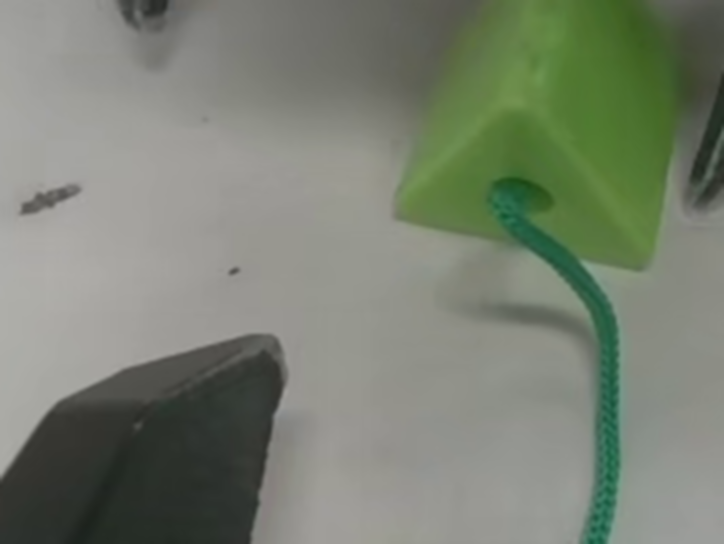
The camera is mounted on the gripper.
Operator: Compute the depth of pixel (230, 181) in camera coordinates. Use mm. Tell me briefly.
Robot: Close to 141 mm.
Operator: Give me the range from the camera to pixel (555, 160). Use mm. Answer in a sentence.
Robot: It's 115 mm away.
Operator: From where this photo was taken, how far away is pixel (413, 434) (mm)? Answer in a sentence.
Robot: Pixel (413, 434) sits about 121 mm away.
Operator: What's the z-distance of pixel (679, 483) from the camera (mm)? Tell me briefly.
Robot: 113 mm, roughly.
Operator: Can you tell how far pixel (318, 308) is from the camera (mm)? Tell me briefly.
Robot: 130 mm.
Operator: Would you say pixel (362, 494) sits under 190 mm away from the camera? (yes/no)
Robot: Yes
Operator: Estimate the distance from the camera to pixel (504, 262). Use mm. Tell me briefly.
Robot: 130 mm from the camera.
